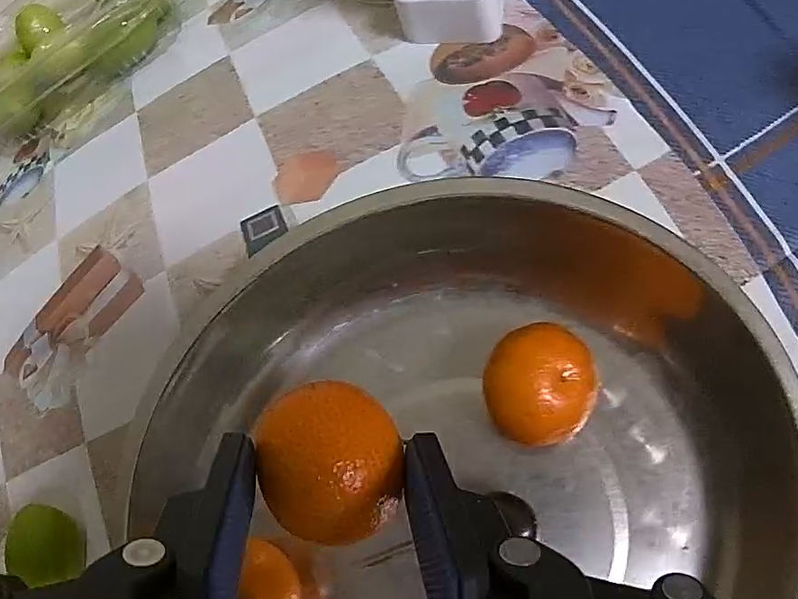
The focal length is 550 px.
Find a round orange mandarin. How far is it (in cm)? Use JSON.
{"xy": [330, 473], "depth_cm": 11.5}
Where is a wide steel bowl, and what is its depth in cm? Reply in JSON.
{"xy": [775, 409], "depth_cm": 12.0}
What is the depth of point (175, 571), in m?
0.078
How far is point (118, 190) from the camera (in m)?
0.284
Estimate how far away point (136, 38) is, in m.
0.302
